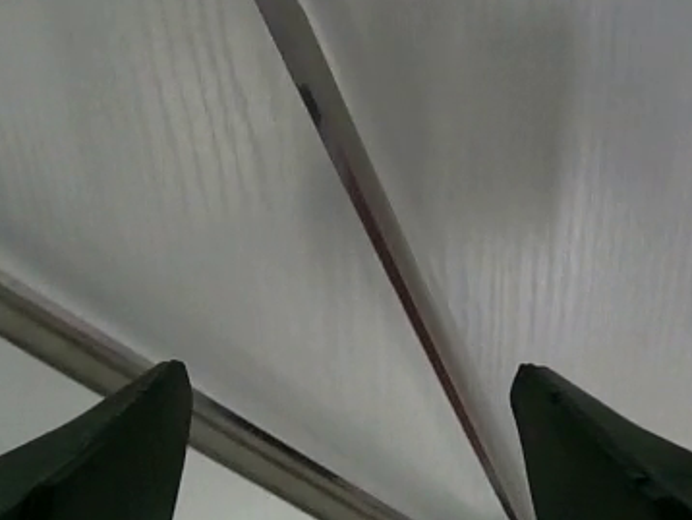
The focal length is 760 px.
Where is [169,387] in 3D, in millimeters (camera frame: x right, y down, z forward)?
(-31, 23, 133)

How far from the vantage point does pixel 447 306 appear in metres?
0.207

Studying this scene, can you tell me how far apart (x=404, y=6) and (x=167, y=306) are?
0.342ft

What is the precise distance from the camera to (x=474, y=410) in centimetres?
21.8

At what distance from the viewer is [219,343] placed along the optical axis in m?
0.219

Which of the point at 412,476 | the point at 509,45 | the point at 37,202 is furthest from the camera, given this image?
the point at 412,476

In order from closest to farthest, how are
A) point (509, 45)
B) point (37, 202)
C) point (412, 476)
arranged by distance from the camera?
1. point (509, 45)
2. point (37, 202)
3. point (412, 476)

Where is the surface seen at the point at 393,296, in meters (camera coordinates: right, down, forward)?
(0.013, 0.010, 0.207)

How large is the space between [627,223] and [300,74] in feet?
0.299

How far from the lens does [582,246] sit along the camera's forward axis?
0.196 metres

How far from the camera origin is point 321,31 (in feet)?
0.601

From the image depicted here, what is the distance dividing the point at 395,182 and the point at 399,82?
0.083 ft

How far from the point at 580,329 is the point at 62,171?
14.7cm

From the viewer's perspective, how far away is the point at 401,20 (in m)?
0.180

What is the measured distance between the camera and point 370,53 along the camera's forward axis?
0.184 m

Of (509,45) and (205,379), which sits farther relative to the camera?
(205,379)

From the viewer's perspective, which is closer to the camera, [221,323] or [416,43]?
[416,43]

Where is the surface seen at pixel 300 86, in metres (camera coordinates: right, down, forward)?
(-0.011, -0.043, 0.188)

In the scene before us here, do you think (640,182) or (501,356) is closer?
(640,182)

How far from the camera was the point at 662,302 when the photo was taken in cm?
20.0

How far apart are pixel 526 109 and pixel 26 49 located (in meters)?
0.126

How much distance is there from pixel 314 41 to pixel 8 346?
130 millimetres

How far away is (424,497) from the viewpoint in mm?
232
